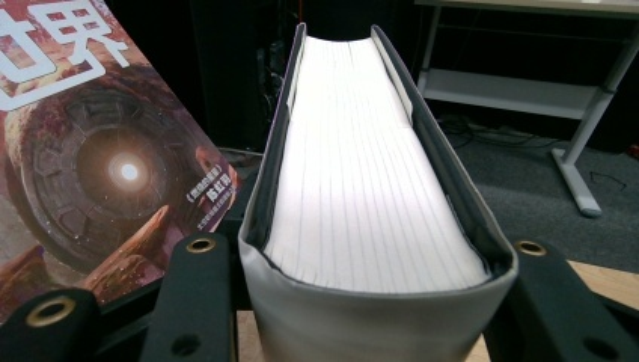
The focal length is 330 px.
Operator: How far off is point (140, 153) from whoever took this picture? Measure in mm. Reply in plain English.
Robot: The camera sees point (140, 153) at a depth of 184 mm.
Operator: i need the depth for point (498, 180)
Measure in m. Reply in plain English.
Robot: The z-distance from the camera to point (498, 180) is 1.503 m.
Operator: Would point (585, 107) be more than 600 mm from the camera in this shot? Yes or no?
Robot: Yes.
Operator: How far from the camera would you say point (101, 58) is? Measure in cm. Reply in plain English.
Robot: From where the picture was taken, point (101, 58) is about 18.0 cm away.
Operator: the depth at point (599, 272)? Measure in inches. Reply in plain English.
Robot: Point (599, 272) sits 12.1 in from the camera.
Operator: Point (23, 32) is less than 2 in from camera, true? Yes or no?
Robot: No.
